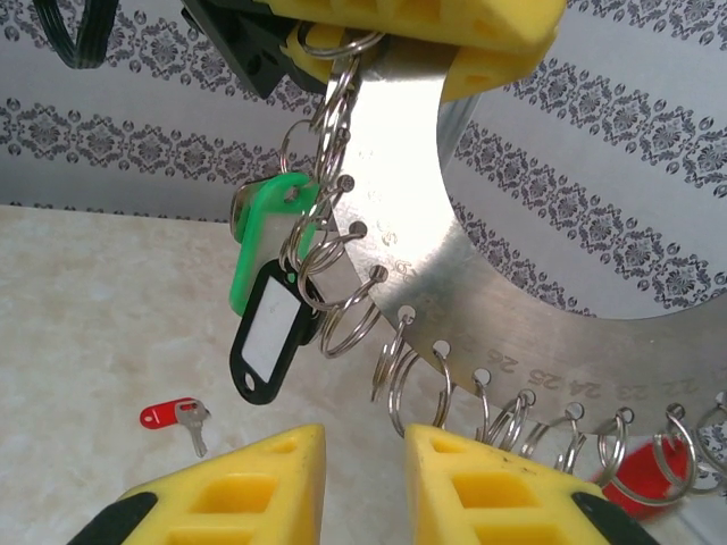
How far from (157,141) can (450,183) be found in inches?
19.75

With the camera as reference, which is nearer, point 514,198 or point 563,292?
point 563,292

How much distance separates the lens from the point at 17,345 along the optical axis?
37.2 centimetres

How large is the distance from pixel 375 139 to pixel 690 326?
0.083m

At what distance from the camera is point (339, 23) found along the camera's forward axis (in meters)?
0.097

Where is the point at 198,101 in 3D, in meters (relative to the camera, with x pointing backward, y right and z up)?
(-0.605, -0.226, 0.239)

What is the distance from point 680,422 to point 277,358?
101 millimetres

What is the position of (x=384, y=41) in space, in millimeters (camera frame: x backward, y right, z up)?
(-101, 5, 54)

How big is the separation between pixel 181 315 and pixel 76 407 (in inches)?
5.69

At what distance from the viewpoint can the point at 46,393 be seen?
346mm

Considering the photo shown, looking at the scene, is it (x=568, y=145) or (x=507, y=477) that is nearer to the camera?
(x=507, y=477)

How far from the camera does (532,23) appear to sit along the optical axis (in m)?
0.090

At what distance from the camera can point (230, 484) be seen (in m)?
0.071

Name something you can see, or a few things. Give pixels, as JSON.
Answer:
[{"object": "keyring", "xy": [331, 252]}]

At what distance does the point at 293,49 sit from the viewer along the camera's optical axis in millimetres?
111

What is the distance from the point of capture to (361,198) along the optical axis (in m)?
0.103

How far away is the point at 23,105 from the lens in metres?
0.517

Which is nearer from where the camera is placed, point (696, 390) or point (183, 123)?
point (696, 390)
